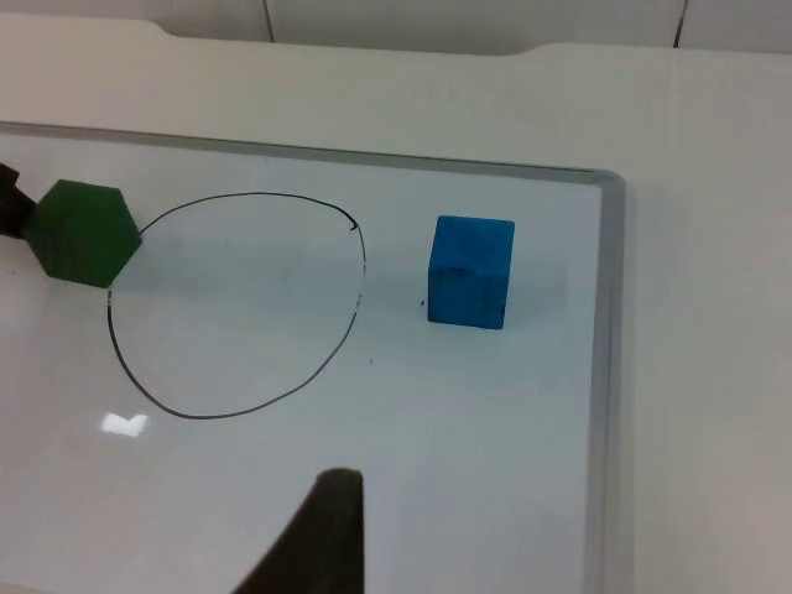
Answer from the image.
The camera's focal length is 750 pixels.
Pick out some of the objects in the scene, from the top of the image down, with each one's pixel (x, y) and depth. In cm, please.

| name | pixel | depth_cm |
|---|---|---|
| green hexagonal block | [83, 233] | 49.0 |
| blue cube | [470, 258] | 44.6 |
| whiteboard | [480, 457] | 41.8 |

